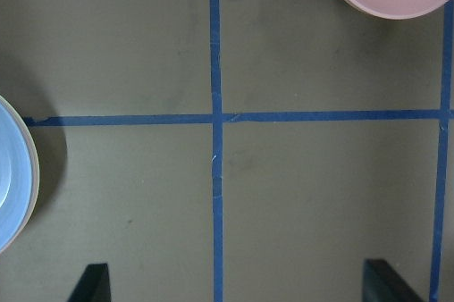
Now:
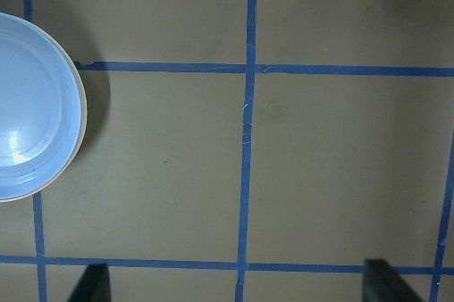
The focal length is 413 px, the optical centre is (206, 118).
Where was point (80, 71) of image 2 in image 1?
[33, 127]
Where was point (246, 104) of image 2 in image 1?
[214, 155]
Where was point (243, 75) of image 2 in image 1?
[209, 125]
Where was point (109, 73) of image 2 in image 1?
[65, 129]
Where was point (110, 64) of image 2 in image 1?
[66, 119]
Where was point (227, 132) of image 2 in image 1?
[195, 187]
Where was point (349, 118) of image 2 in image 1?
[325, 166]
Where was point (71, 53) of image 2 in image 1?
[21, 109]
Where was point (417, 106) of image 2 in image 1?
[396, 151]
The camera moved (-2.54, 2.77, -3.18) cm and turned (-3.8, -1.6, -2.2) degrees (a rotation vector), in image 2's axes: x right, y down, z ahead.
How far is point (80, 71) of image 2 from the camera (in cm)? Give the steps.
Same point in image 1: (33, 127)
Lens distortion: small
Corrected for the turn = (33, 127) rotated by (3.8, 1.6, 2.2) degrees = (47, 93)
Shift in x = 47 − 80 = -33 px
Pixels from centre = 47 − 206 = -159 px
Depth = (focal length × move right − pixels from centre × move ahead) / shift = (413 × (-2.54) − (-159) × (-3.18)) / (-33) = (-1049.02 − 505.62) / (-33) = -1554.64 / (-33) = 47.1 cm
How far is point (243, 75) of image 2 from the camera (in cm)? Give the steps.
Same point in image 1: (209, 125)
Lens distortion: small
Corrected for the turn = (209, 125) rotated by (3.8, 1.6, 2.2) degrees = (221, 98)
Shift in y = 98 − 75 = 23 px
Pixels from centre = 98 − 118 = -20 px
Depth = (focal length × move down − pixels from centre × move ahead) / shift = (413 × 2.77 − (-20) × (-3.18)) / 23 = (1144.01 − 63.6) / 23 = 1080.41 / 23 = 47.0 cm
